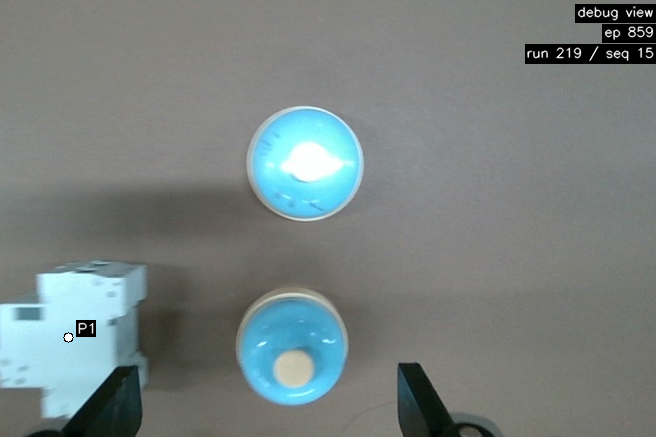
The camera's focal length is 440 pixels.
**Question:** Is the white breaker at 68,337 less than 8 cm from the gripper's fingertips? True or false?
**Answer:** False

